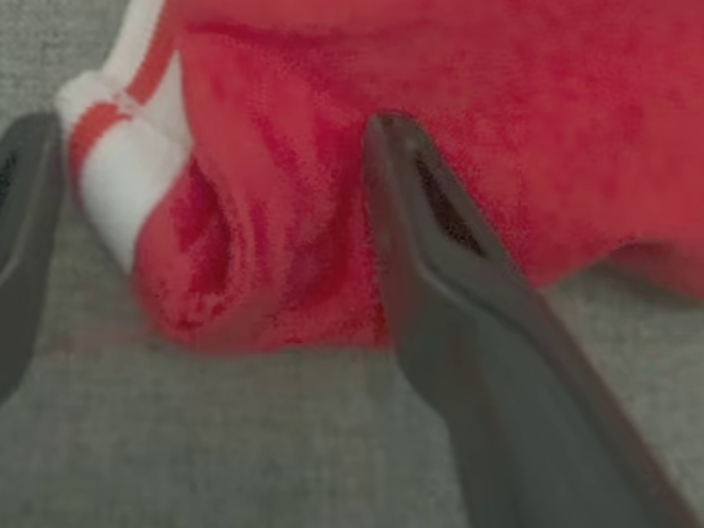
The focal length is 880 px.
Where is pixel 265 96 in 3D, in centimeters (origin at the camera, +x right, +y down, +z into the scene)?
(-1.0, -2.0, 10.2)

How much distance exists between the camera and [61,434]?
0.102 metres

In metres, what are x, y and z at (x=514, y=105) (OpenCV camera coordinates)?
(0.019, -0.019, 0.106)

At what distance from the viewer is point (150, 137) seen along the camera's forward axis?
0.102 metres

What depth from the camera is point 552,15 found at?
105 millimetres

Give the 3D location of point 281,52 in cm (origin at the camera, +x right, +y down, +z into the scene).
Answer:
(-0.8, -2.5, 10.3)

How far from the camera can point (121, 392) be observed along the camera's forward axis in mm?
103

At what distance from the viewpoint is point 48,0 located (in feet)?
0.348

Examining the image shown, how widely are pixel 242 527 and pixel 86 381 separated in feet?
0.078

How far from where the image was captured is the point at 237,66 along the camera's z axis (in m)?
0.102

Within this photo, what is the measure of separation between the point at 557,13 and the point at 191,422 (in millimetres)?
64

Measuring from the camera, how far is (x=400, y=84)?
0.105m

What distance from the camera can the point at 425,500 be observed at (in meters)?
0.106

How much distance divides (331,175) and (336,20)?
0.060 feet

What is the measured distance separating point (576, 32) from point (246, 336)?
5.3 centimetres

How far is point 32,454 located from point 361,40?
0.062 meters

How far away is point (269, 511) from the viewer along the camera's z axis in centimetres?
10.4

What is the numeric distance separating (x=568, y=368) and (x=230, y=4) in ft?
0.183
